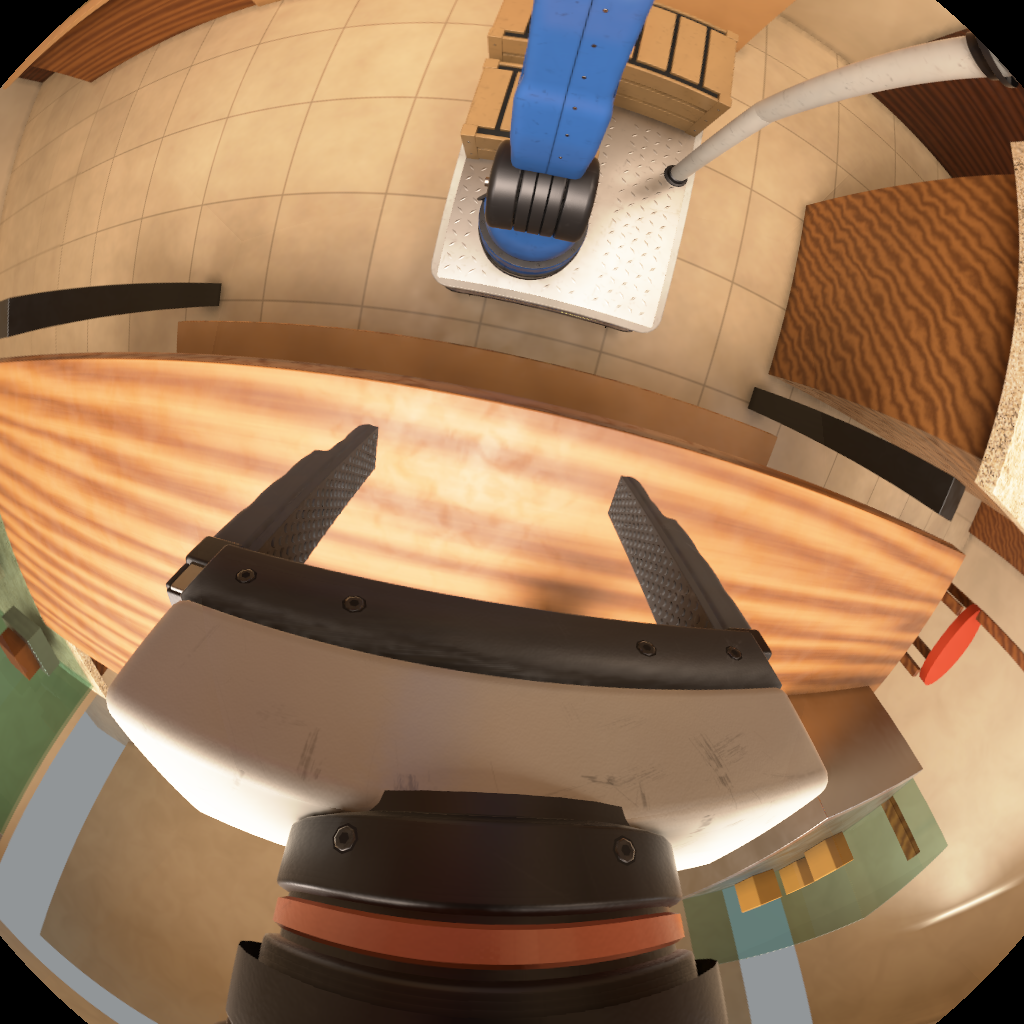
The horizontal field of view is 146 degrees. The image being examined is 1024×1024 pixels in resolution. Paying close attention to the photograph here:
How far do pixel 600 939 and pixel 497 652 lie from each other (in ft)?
0.16

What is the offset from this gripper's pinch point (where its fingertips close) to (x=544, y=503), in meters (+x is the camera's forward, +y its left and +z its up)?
(0.165, -0.038, -0.014)

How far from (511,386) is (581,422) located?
0.64m

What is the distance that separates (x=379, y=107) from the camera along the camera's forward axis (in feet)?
2.35

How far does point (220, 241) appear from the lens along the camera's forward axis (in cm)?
86.5

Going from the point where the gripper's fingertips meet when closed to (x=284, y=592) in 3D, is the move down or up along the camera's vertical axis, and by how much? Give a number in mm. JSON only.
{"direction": "down", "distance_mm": 37}

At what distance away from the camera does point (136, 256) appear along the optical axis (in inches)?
32.21

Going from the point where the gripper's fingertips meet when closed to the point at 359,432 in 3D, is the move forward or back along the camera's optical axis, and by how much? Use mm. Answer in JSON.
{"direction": "back", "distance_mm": 28}

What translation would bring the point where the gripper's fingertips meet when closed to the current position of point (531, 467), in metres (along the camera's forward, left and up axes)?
(0.149, -0.025, 0.018)

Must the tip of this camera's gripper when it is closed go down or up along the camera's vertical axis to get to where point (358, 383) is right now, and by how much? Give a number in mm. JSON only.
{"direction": "up", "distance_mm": 90}

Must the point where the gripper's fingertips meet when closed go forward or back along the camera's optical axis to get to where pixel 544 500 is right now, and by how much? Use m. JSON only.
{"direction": "forward", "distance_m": 0.163}

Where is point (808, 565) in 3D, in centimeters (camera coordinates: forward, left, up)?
(41.4, -38.1, -6.9)

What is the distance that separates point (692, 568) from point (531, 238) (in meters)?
0.61

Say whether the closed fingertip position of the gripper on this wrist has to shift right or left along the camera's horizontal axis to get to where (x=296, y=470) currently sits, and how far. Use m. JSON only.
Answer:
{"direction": "left", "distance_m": 0.072}

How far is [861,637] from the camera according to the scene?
0.49m

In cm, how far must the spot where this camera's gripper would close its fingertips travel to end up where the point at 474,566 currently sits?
21.2

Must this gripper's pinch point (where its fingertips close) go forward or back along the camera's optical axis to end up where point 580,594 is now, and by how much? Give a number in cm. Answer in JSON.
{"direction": "forward", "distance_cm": 21.3}

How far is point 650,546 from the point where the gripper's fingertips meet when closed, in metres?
0.09

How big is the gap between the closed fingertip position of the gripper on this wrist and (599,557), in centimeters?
22.6

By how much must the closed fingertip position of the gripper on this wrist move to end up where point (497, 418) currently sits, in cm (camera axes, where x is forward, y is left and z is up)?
(12.9, 0.5, 5.8)
